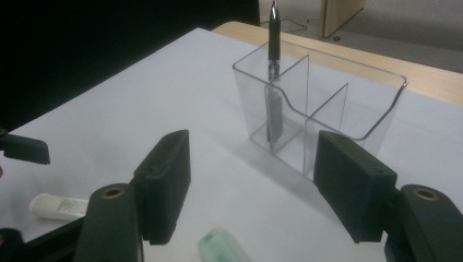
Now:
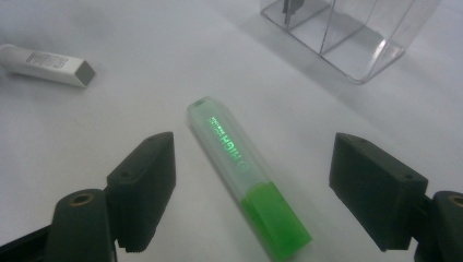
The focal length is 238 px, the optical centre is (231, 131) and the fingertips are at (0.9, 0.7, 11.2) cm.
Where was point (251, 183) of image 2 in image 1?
out of view
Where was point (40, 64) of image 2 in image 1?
[69, 212]
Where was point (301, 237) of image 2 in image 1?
out of view
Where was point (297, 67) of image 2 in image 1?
[286, 187]
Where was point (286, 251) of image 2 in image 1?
out of view
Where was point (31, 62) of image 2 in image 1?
[60, 210]
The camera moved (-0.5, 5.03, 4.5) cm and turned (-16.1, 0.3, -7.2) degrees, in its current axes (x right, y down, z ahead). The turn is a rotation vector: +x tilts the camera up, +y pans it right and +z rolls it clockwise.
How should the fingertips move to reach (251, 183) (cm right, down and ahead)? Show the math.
Same point in image 1: out of view, so can't triangulate
Depth ≈ 14.5 cm
Right of the camera = (x - centre x) · depth / focal length = (251 - 231) · 14.5 / 238 = 1.2 cm
Down from the camera = (y - centre y) · depth / focal length = (183 - 131) · 14.5 / 238 = 3.2 cm
From the fingertips = (right, down, depth) - fingertips = (1.2, 3.2, 14.5) - (0.9, 0.7, 11.2) = (0.3, 2.5, 3.3) cm
Would closing now pinch that exact spot? no
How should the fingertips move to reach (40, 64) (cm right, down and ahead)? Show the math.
Same point in image 1: (69, 212)
Lens distortion: small
With the camera's turn undone = (69, 212) rotated by (16.1, -0.3, 7.2) degrees = (69, 123)
Shift in y = 123 - 64 = 59 px
Pixels from centre = 123 - 131 = -8 px
Depth = (focal length · move down - pixels from centre · move ahead) / shift = (238 · 5.03 - (-8) · 4.5) / 59 = (1197.14 - (-36)) / 59 = 1233.14 / 59 = 20.9 cm
Right of the camera = (x - centre x) · depth / focal length = (40 - 231) · 20.9 / 238 = -16.8 cm
Down from the camera = (y - centre y) · depth / focal length = (64 - 131) · 20.9 / 238 = -5.9 cm
From the fingertips = (right, down, depth) - fingertips = (-16.8, -5.9, 20.9) - (0.9, 0.7, 11.2) = (-17.7, -6.6, 9.7) cm
Would closing now pinch that exact spot? no
